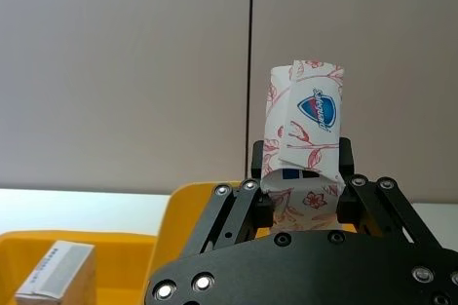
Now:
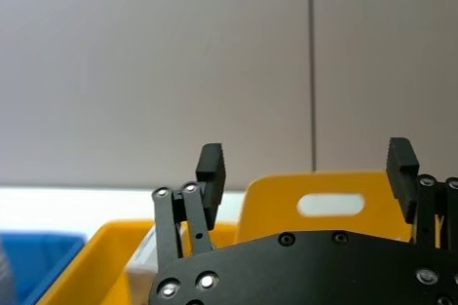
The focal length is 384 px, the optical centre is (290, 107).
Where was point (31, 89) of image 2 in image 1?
out of view
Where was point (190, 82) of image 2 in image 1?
[113, 73]
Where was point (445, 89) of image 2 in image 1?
[382, 95]
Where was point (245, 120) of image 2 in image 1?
[173, 117]
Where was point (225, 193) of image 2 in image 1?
[149, 194]
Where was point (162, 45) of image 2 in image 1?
[80, 30]
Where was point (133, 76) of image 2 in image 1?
[45, 63]
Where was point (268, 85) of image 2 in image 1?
[200, 81]
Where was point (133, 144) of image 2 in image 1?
[43, 139]
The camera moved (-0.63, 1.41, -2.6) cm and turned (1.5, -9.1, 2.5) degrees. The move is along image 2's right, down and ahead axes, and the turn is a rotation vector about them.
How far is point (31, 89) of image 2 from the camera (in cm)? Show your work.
Same point in image 1: out of view, so can't triangulate
Estimated depth ≈ 56.8 cm
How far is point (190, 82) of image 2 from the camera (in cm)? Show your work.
Same point in image 1: (113, 73)
Lens distortion: small
Corrected for the turn = (113, 73) rotated by (-1.5, 9.1, -2.5) degrees = (182, 91)
Shift in y = 91 − 82 = 9 px, too small to triangulate
Estimated depth ≈ 53.8 cm
